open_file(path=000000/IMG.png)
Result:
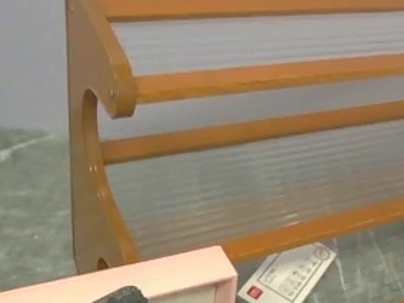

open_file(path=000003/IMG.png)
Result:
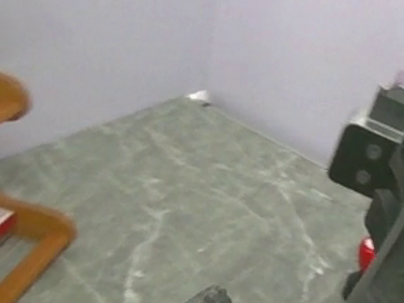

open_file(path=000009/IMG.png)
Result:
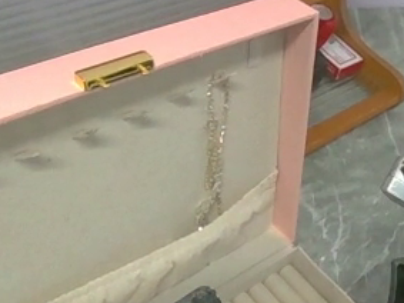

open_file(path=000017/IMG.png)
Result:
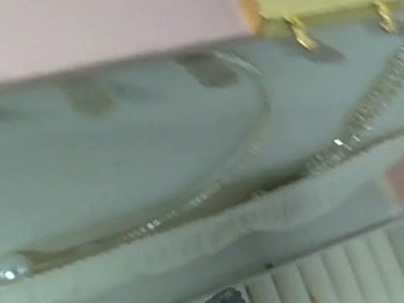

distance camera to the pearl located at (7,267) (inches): 8.1
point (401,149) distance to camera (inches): 10.1
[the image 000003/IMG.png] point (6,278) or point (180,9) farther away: point (180,9)
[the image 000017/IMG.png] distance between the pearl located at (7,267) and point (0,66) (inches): 4.9
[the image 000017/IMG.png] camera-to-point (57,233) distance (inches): 7.9
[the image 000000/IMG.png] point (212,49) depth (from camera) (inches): 19.4
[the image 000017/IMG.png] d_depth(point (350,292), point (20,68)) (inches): 7.6
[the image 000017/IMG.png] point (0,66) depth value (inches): 3.7
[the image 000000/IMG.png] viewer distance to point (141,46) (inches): 18.5
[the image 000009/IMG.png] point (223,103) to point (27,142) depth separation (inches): 2.4
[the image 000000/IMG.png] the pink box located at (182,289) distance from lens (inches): 13.6
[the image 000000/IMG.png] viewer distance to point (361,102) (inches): 27.6
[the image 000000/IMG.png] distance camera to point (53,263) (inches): 25.4
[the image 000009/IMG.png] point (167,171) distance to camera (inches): 13.4
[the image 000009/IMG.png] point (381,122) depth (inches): 25.2
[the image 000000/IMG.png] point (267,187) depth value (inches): 23.8
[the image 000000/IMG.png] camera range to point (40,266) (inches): 25.3
